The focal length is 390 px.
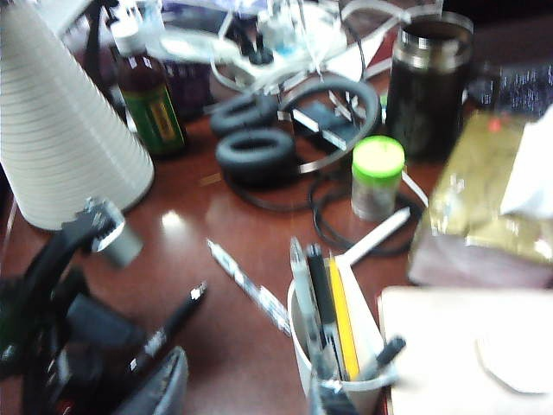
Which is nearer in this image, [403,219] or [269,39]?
[403,219]

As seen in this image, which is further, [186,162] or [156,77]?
[186,162]

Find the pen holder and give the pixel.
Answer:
(301,347)

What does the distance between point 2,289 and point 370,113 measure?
0.42 metres

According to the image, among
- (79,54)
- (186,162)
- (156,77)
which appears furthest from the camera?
(79,54)

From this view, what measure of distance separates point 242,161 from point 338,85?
0.20 metres

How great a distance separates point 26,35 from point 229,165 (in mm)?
232

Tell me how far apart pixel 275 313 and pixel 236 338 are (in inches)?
1.66

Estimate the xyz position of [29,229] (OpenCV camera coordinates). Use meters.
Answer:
(-0.307, 0.028, 0.482)

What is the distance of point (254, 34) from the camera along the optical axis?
2.201 ft

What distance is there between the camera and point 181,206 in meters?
0.49

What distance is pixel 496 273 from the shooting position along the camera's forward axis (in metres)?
0.31

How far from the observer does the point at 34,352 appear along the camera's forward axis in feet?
0.79

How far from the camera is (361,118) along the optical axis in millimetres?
544

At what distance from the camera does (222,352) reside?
0.35m

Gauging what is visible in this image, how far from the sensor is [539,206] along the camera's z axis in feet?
0.98

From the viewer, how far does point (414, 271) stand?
0.36 m

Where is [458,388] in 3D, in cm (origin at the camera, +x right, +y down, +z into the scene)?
(10.2, 10.6, 22.8)
